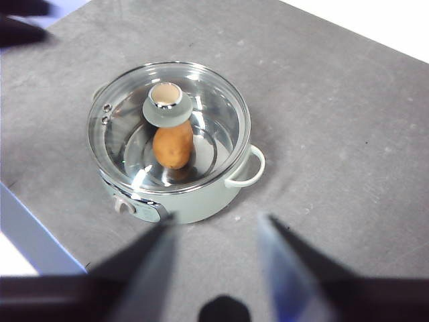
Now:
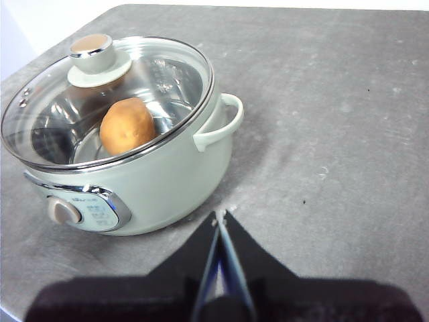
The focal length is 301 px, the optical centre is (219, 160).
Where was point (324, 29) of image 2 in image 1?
[353, 62]
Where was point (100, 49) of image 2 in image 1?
[175, 104]
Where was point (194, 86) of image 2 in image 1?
[231, 121]
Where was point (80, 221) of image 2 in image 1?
[134, 213]
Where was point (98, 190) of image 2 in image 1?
[152, 203]
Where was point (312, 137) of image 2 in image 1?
[309, 174]
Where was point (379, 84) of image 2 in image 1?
[376, 140]
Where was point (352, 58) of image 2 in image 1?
[365, 105]
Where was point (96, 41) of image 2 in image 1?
[172, 95]
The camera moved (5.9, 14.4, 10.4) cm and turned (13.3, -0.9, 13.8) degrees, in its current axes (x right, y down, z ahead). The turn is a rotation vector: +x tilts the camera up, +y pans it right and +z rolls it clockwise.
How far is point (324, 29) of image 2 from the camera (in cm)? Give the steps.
Same point in image 1: (353, 62)
Lens distortion: small
With the camera's turn undone = (353, 62) rotated by (-13.3, 0.9, -13.8) degrees = (333, 106)
Shift in y = 106 − 29 = 77 px
Pixels from centre = 106 − 160 = -54 px
Depth = (focal length × move down − pixels from centre × move ahead) ÷ shift = (301 × 14.4 − (-54) × 10.4) ÷ 77 = (4334.4 − (-561.6)) ÷ 77 = 4896 ÷ 77 = 63.6 cm
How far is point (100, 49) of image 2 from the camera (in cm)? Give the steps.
Same point in image 1: (175, 104)
Lens distortion: small
With the camera's turn undone = (175, 104) rotated by (-13.3, 0.9, -13.8) degrees = (177, 185)
Shift in y = 185 − 49 = 136 px
Pixels from centre = 185 − 160 = 25 px
Depth = (focal length × move down − pixels from centre × move ahead) ÷ shift = (301 × 14.4 − 25 × 10.4) ÷ 136 = (4334.4 − 260) ÷ 136 = 4074.4 ÷ 136 = 30.0 cm
